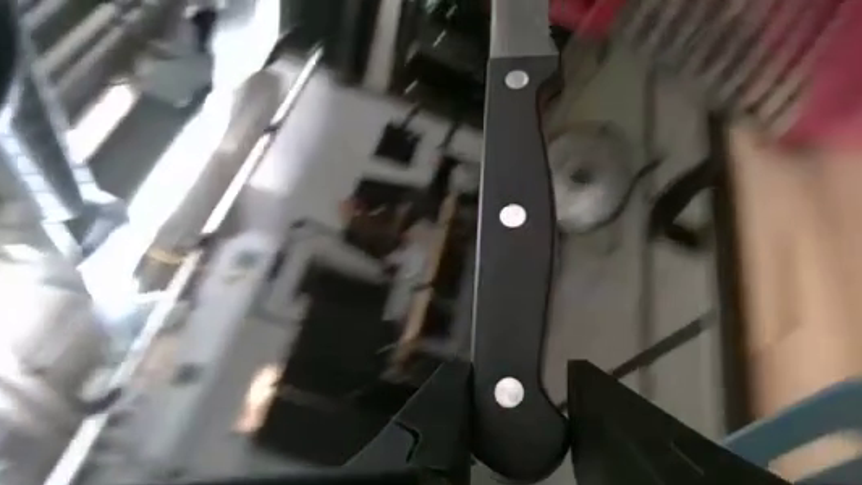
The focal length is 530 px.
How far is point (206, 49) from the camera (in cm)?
380.1
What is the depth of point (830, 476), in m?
0.220
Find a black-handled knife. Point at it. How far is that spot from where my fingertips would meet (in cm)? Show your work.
Where the fingertips would meet: pixel (535, 387), depth ≈ 11.0 cm
Black-handled knife: pixel (521, 435), depth ≈ 9.7 cm
Ahead = object depth - fingertip depth = 9.7 - 11.0 = -1.3 cm
Right of the fingertips ≈ -0.4 cm
Down from the fingertips ≈ 0.7 cm
Distance = √(ahead² + right² + down²) = √((-1.3)² + (-0.4)² + 0.7²) = 1.5 cm
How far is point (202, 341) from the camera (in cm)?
354.4
